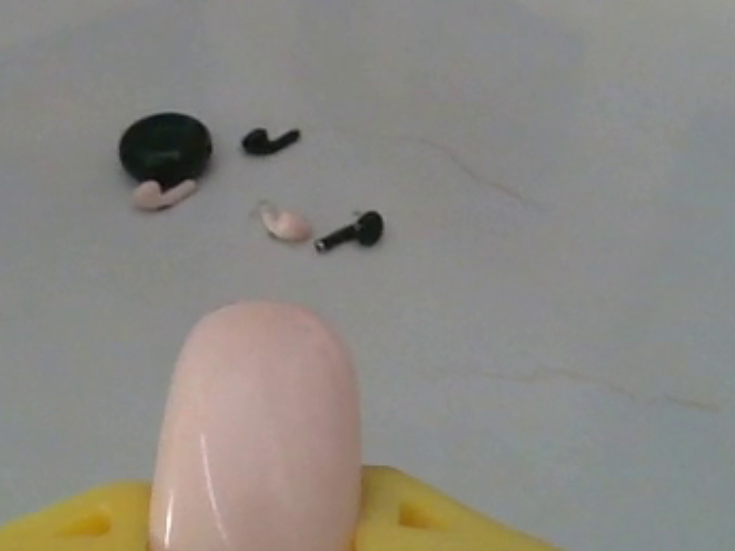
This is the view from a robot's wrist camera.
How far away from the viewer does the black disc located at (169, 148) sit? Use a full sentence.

From where the picture was taken, the black disc located at (169, 148) is about 41.1 cm away.

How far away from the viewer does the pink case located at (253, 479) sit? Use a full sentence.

From where the picture was taken, the pink case located at (253, 479) is about 7.4 cm away.

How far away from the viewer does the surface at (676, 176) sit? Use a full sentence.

From where the picture was taken, the surface at (676, 176) is about 44.0 cm away.

